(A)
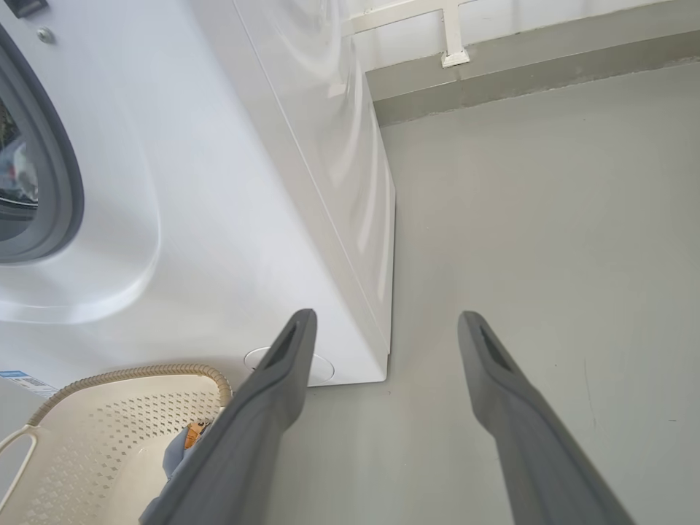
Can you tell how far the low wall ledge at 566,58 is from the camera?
about 76.7 cm

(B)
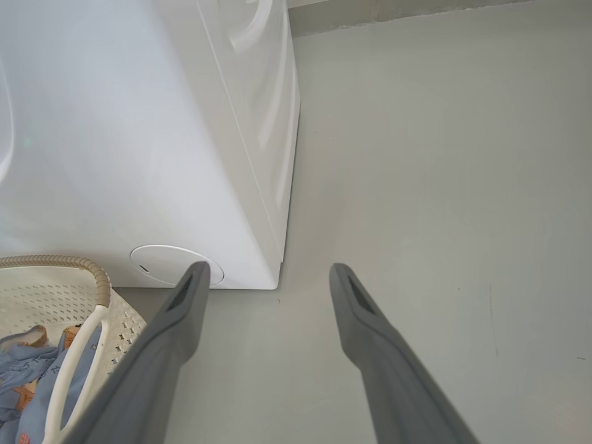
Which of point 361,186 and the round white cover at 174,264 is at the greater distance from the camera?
point 361,186

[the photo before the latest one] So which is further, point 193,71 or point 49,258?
point 49,258

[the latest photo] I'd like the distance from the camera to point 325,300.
about 36.8 cm

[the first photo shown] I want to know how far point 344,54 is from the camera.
about 44.7 cm

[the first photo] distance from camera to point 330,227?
about 31.2 cm

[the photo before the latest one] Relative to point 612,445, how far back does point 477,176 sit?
about 35.2 cm

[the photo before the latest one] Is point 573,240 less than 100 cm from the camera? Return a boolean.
true

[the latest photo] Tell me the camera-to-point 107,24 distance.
about 13.0 cm

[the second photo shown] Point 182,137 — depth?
about 18.2 cm

